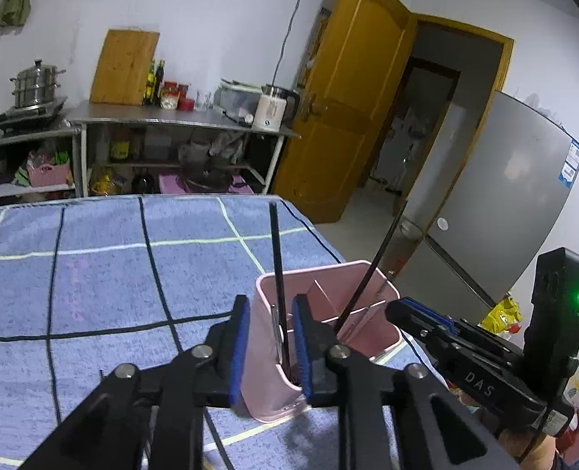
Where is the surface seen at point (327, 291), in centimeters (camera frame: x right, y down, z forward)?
(4.1, 6.1, 27.3)

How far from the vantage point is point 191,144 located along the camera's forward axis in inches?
55.04

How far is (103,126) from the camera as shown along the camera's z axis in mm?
984

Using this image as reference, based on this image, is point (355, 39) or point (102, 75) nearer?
point (102, 75)

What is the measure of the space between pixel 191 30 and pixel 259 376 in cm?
162.3

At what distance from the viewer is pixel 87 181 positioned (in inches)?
35.47

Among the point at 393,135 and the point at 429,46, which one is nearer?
the point at 429,46

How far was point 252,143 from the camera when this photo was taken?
1.635 m

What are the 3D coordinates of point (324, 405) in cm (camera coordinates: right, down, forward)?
(1.2, 5.3, 6.6)

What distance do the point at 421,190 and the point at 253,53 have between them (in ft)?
7.764

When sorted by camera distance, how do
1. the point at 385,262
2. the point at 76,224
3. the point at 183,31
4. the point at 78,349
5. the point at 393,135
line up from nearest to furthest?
the point at 78,349, the point at 76,224, the point at 183,31, the point at 385,262, the point at 393,135

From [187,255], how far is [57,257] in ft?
0.726

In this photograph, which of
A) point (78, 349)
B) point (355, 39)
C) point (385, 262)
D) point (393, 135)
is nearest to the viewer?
point (78, 349)

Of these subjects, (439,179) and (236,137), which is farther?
(439,179)

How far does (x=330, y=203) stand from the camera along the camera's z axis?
2.089 meters

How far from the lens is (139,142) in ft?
3.938

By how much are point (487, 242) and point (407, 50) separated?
1561mm

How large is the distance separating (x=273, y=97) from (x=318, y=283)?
117.2cm

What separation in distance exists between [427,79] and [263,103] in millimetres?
2747

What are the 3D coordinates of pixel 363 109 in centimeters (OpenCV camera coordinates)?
(53.9, -89.0, 161.9)

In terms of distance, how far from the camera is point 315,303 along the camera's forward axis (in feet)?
0.843

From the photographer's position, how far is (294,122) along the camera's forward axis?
1.413 metres

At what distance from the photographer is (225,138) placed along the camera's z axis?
1.429m
